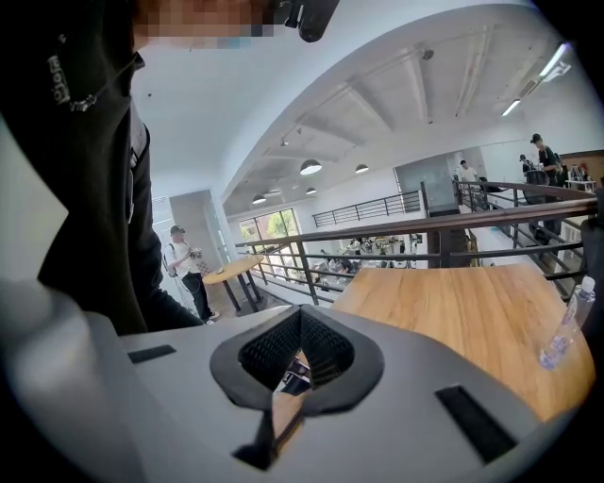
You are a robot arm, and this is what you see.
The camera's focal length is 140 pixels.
Work out how far pixel <420, 176> is from the camera's viewpoint.
A) 6.3 metres B) 4.4 metres
Answer: B
Work out how far pixel <335, 124> is from the camera's viewpoint.
A) 23.0 metres B) 3.5 metres C) 6.6 metres D) 12.3 metres
Answer: B
Work out how far pixel <384, 175> is from the camera's viewpoint.
A) 5.2 metres B) 3.1 metres C) 8.7 metres D) 14.8 metres
Answer: A
Work out how far pixel <292, 292> is from the camera's viewpoint.
A) 2.0 metres B) 1.2 metres
Answer: A
Work out how far pixel <298, 199> is from the camera's viewpoint.
A) 6.9 metres B) 3.7 metres
Answer: A
Work out how far pixel <267, 167> is from the camera's viewpoint.
A) 2.5 metres B) 5.3 metres
Answer: B
Compute the depth of pixel <243, 187> in camera coordinates.
A) 9.5 metres B) 5.4 metres C) 3.1 metres D) 16.8 metres
Answer: B
Measure how far pixel <243, 187> and pixel <335, 124> are from each other.
A) 4.1 metres B) 7.3 metres C) 12.8 metres
Answer: A
